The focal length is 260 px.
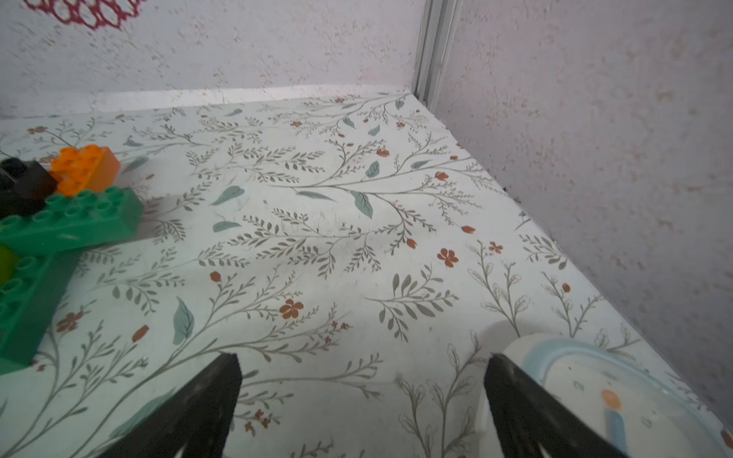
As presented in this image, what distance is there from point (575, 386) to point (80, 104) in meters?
0.630

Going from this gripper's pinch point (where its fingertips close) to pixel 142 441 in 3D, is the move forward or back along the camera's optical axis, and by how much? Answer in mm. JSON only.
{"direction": "back", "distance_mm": 36}

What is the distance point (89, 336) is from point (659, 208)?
415mm

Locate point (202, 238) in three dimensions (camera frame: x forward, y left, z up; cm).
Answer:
(21.5, 13.5, -1.1)

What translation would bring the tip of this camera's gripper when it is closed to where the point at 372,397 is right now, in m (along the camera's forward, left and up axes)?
(0.054, -0.005, -0.044)

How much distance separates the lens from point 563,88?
0.850ft

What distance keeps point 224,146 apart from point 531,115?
363 millimetres

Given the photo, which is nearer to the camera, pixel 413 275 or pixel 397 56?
pixel 413 275

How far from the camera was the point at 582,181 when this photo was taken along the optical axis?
0.253 meters

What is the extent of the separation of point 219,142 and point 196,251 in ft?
0.524

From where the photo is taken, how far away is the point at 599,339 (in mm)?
178

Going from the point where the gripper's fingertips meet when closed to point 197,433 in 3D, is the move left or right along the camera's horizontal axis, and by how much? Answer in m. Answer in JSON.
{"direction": "left", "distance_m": 0.052}

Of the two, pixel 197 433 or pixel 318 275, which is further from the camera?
pixel 318 275

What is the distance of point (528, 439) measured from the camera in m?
0.079

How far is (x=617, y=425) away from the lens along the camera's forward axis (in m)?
0.127

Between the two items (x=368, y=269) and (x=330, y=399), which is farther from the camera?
(x=368, y=269)

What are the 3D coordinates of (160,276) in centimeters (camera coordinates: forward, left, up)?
(19.1, 15.1, -3.6)

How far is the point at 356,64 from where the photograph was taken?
17.42 inches

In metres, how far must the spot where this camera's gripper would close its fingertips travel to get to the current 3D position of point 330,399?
0.071

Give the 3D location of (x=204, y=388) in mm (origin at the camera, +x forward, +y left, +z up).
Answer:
(76, 47, -46)

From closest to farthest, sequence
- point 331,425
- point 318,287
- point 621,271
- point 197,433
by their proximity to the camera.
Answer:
point 197,433 → point 331,425 → point 318,287 → point 621,271

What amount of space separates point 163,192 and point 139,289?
0.336ft

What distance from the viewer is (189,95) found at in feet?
1.337

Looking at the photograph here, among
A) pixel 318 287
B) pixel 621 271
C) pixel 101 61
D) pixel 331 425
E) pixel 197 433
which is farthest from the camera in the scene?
pixel 101 61

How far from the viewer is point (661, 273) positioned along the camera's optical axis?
0.677ft

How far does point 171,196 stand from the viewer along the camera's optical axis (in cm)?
24.4

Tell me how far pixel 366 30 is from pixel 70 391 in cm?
49.3
